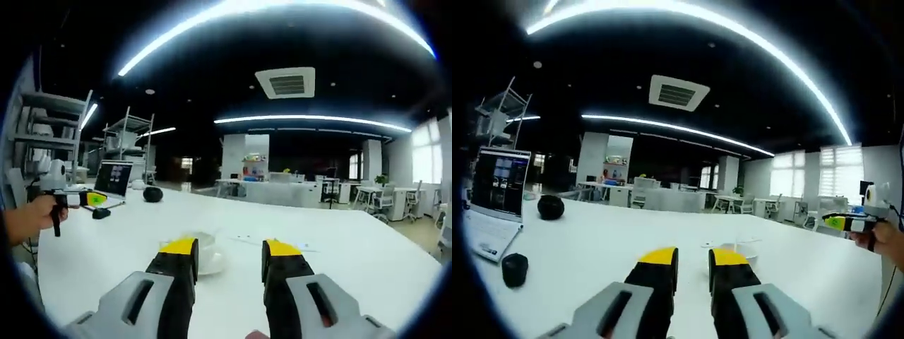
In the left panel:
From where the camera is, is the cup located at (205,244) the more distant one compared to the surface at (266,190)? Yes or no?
no
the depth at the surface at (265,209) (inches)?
34.8 in
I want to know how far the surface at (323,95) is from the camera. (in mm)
2260 mm
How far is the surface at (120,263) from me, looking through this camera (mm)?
219 mm
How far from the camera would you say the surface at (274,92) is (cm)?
244.3 cm
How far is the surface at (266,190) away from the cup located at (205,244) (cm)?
90.3 cm
